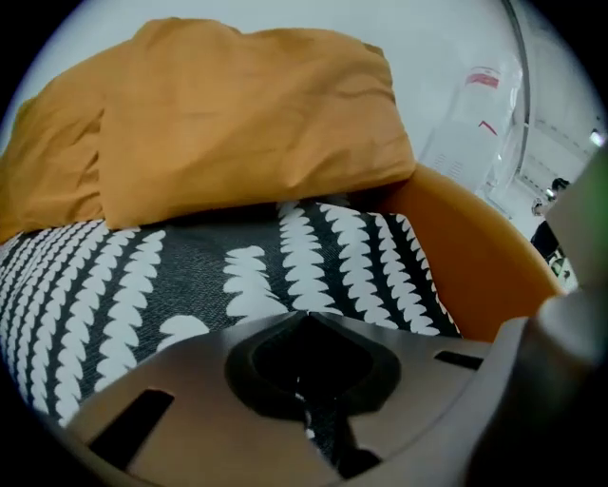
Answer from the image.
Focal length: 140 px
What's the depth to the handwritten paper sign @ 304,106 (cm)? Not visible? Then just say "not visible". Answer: not visible
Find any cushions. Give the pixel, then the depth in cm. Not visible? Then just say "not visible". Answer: 238,115, 9.0 centimetres
